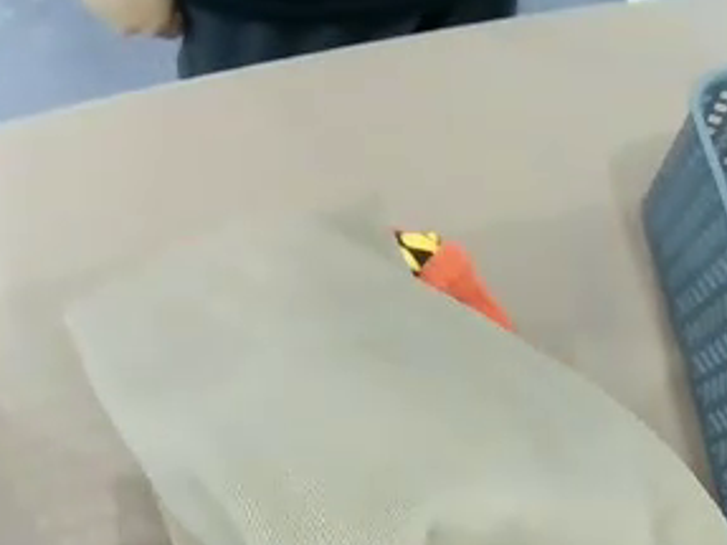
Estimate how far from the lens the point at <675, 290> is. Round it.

Approximately 51 cm.

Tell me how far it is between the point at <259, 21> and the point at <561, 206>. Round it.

approx 30 cm

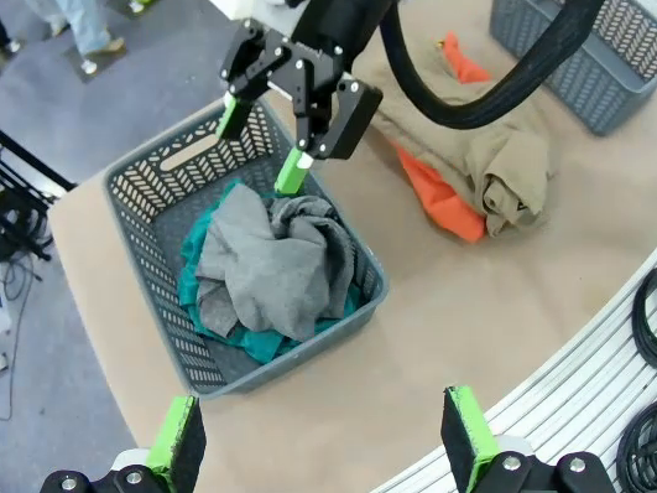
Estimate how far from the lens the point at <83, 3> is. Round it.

Approximately 159 cm.

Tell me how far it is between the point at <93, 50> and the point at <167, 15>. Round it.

approx 43 cm

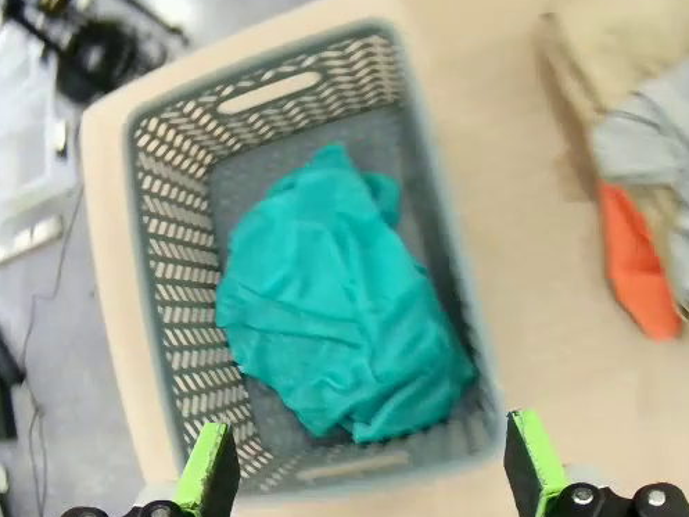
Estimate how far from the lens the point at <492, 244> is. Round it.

Approximately 41 cm.

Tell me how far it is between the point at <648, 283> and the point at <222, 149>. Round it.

approx 39 cm

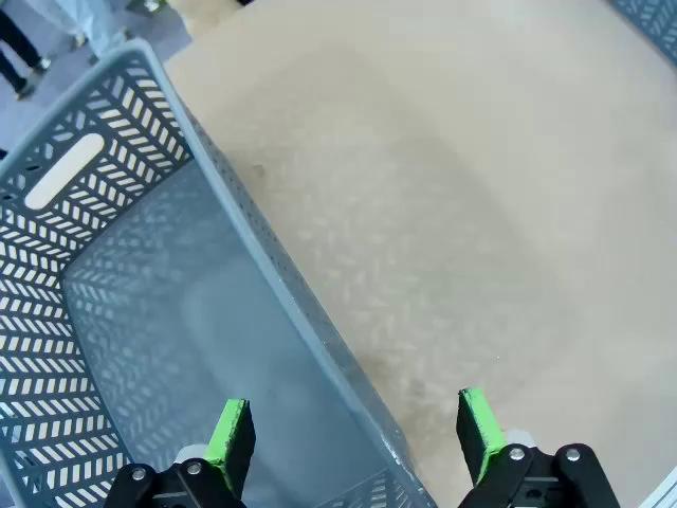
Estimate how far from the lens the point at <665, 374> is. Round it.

Approximately 21 cm.

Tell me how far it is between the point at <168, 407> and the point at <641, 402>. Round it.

approx 36 cm

